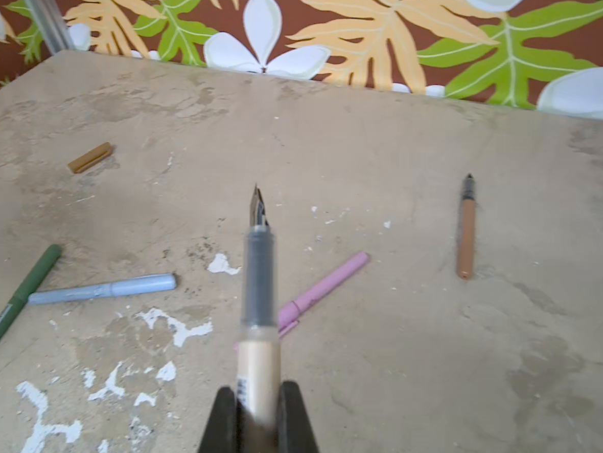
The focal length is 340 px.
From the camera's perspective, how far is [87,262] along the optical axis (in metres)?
0.32

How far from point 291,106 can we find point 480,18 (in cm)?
24.2

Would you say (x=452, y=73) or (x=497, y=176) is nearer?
(x=497, y=176)

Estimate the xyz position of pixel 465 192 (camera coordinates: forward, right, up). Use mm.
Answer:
(365, 155, 32)

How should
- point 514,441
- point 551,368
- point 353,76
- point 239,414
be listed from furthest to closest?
point 353,76
point 551,368
point 514,441
point 239,414

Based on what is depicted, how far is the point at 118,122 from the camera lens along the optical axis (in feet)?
1.53

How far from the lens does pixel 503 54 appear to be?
0.46 meters

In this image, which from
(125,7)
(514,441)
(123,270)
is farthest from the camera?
(125,7)

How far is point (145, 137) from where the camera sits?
0.44 metres

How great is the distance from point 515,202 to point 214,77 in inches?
17.15

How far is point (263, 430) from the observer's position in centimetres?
8.7

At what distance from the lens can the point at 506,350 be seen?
27.9cm

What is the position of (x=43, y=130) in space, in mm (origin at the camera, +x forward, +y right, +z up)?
(457, -388, 134)

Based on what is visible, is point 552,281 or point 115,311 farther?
point 552,281

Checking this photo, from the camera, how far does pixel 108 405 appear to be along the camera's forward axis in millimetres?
242

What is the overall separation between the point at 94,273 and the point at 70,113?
1.033 feet

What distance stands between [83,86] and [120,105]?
0.373ft

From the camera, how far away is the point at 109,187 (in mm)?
383

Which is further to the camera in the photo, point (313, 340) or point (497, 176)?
point (497, 176)

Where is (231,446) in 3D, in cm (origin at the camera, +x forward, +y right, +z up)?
(7.4, -1.6, -4.4)

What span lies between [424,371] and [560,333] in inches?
4.15

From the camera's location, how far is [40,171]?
0.40 meters

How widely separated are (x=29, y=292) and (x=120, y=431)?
15.9 centimetres
